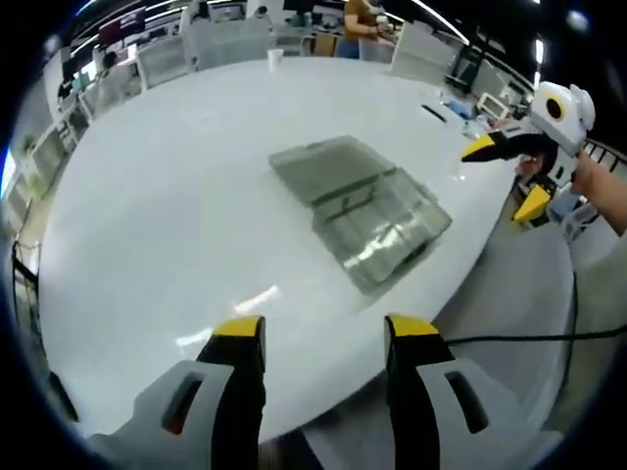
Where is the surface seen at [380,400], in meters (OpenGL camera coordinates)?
(0.063, -0.188, -0.161)

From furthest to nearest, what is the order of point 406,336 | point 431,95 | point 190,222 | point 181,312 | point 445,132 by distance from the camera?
point 431,95 > point 445,132 > point 190,222 > point 181,312 > point 406,336

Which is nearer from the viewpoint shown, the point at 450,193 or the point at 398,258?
the point at 398,258

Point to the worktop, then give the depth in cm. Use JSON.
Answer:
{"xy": [167, 196], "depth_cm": 25.7}

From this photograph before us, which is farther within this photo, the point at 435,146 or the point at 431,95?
the point at 431,95

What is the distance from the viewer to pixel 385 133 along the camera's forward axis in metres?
0.440

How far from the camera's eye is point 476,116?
2.663 feet

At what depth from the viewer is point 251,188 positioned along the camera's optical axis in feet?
0.942

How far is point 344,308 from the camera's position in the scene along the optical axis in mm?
216

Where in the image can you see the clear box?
[362,208]

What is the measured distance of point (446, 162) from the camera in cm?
42.9

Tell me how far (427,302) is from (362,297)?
0.300ft

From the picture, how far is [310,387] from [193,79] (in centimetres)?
101.7

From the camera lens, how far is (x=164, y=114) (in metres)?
0.398

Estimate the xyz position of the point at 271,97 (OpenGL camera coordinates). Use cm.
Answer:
(-13.7, 35.4, -47.3)

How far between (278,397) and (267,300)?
0.108 meters

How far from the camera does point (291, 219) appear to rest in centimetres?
26.9

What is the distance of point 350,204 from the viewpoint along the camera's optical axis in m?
0.283

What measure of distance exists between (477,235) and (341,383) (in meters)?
0.342
